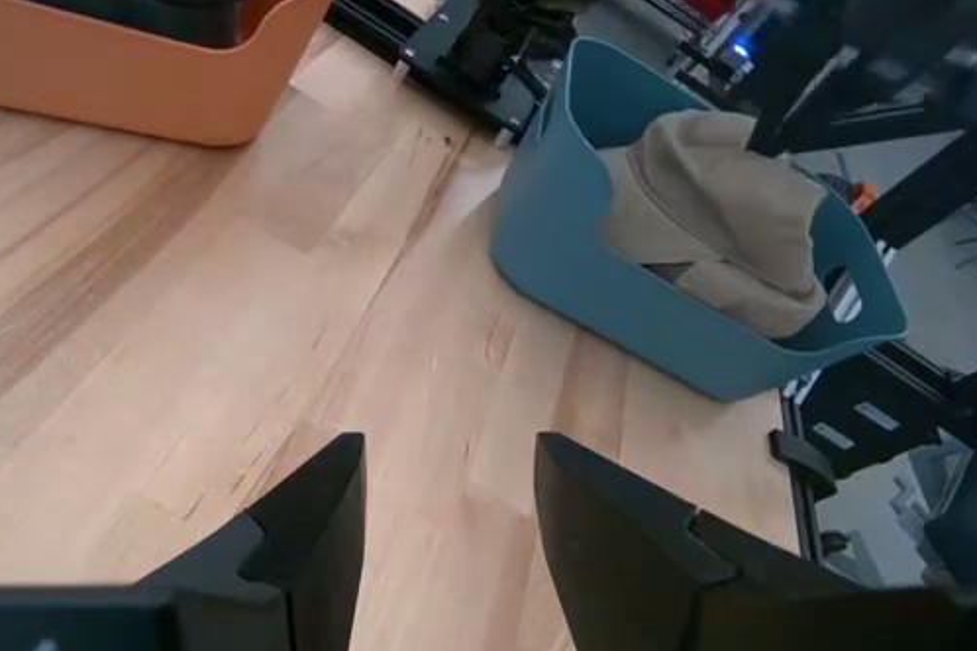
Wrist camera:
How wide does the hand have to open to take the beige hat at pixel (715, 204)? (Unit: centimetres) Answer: Approx. 9.4 centimetres.
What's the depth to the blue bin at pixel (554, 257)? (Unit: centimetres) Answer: Approx. 41.4 centimetres.
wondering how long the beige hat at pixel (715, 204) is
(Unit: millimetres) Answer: Approx. 140 millimetres.
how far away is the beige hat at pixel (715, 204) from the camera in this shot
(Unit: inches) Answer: Approx. 15.9 inches.
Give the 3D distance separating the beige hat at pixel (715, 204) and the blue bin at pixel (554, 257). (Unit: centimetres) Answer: Approx. 10.6 centimetres.
